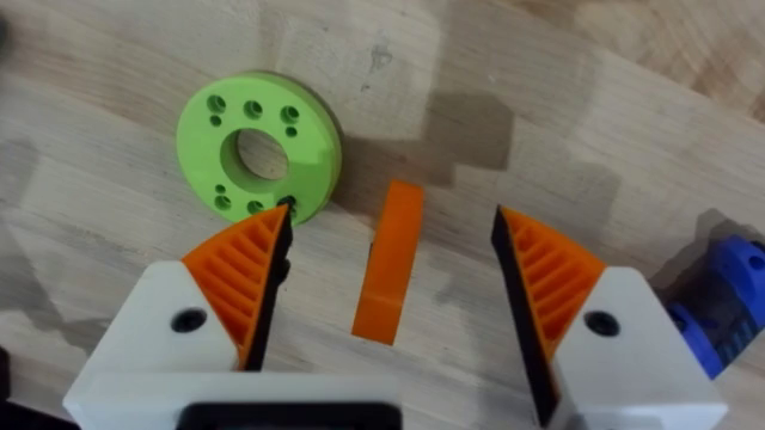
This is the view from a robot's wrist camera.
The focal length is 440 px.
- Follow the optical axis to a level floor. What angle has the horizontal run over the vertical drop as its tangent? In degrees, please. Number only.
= 29
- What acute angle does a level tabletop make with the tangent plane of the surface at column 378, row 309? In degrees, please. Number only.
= 27
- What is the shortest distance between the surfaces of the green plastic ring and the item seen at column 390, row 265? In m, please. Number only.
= 0.028
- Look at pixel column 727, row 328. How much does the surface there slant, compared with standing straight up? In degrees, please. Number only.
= 79
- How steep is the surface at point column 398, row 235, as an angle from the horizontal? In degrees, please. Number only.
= 68
